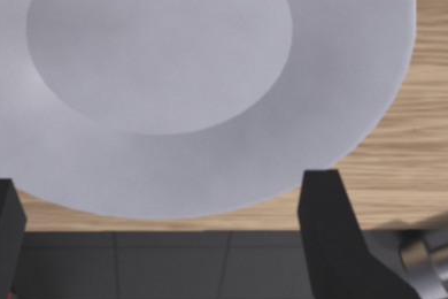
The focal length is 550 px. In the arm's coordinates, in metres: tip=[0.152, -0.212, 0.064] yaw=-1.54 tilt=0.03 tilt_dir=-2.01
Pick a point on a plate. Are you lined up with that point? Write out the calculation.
Plate: at (154, 15)
Going straight down, the gripper lands at: (160, 49)
Gap right in the image ≈ -0.001 m
Gap up in the image ≈ 0.014 m
Image right, in the arm's axes = (cos(yaw), sin(yaw)) = (cos(-1.54), sin(-1.54)) = (0.031, -1.000)
Image up, in the arm's axes = (-sin(yaw), cos(yaw)) = (1.000, 0.031)
Move = gap right × image right + gap up × image up = -0.001 × (0.031, -1.000) + 0.014 × (1.000, 0.031) = (0.014, 0.001) m
New position = tip + move = (0.152, -0.212) + (0.014, 0.001) = (0.166, -0.211) m
Length of the move = √(0.014² + 0.001²) = 0.014 m
Lined up (within 0.02 m)? 0.014 < 0.02, so yes
